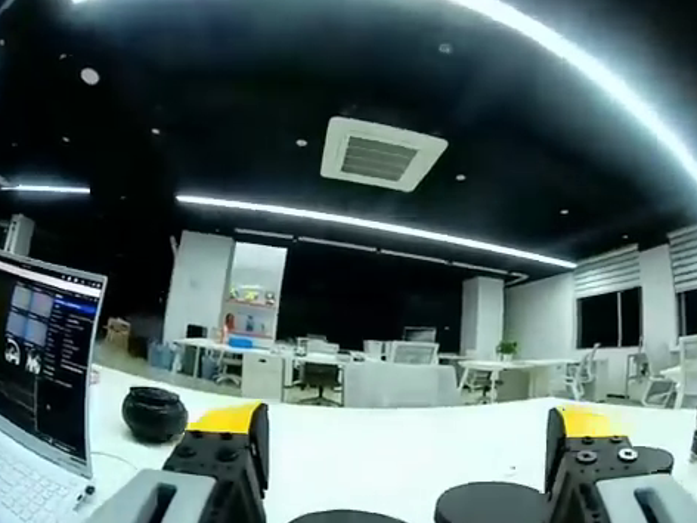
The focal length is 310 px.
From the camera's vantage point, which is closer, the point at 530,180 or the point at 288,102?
the point at 288,102

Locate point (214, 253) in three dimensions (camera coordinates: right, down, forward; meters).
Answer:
(-2.187, -0.140, 4.755)

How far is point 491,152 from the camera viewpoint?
2.36 metres

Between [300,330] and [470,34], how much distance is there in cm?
448.0

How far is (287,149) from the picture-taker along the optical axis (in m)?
2.67

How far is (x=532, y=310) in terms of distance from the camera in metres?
5.42

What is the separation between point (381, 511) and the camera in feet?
1.01

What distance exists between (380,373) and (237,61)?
206.8 centimetres

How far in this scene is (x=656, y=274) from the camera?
2.89m

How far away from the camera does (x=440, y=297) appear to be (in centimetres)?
570.8

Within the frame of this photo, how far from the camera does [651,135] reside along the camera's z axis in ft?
4.97

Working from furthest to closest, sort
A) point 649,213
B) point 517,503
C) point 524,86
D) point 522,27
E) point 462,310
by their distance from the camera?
point 462,310 → point 649,213 → point 524,86 → point 522,27 → point 517,503

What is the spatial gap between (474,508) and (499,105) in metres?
2.32

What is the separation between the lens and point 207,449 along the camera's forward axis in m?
0.07

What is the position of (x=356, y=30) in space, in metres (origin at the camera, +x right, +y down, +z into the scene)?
(-0.014, -1.339, 1.453)

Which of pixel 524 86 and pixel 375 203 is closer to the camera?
pixel 524 86

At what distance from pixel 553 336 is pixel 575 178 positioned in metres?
3.62

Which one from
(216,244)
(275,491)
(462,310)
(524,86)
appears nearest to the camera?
(275,491)

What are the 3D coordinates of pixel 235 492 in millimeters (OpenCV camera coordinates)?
(-32, 57, 60)

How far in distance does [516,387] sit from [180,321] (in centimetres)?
503.8

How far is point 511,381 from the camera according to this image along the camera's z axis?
3680 mm

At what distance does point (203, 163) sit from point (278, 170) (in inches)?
33.81

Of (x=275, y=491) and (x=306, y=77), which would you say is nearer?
(x=275, y=491)
